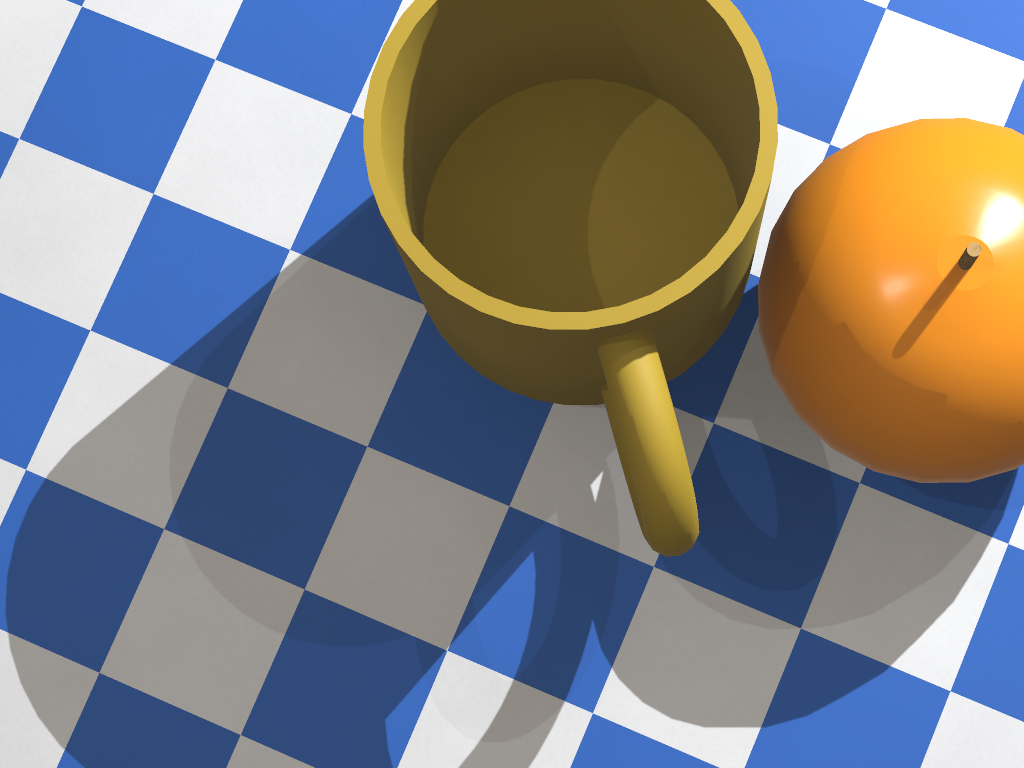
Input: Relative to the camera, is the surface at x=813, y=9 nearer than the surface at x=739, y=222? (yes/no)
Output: no
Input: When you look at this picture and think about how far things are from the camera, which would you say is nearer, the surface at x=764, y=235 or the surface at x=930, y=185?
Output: surface at x=930, y=185
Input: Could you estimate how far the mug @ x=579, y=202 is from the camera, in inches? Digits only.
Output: 17.4
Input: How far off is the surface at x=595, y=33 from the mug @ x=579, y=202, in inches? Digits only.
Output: 1.5
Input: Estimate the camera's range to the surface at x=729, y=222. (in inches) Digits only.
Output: 17.3
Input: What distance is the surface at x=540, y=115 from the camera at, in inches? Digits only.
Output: 17.6
